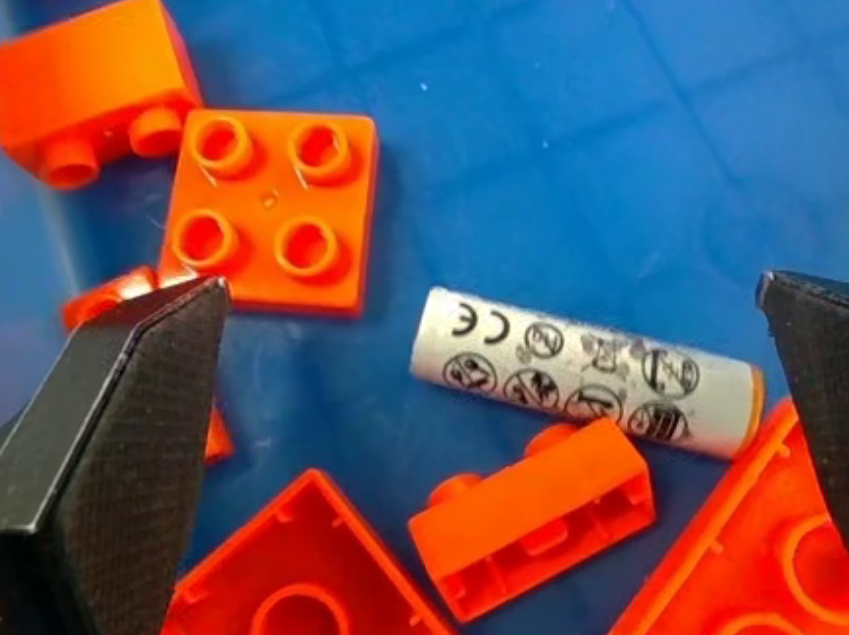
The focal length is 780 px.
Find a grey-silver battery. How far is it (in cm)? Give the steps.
Location: (581, 373)
Endpoints: (418, 331), (759, 416)
Apparent size = √((759 − 418)² + (416 − 331)²) = 351 px
Actual size ≈ 5.0 cm
Distance = focal length × actual size / apparent size = 780 × 5.0 / 351 = 11.1 cm
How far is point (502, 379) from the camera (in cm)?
11.5
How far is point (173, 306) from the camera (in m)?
0.086
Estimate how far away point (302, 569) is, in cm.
10.7
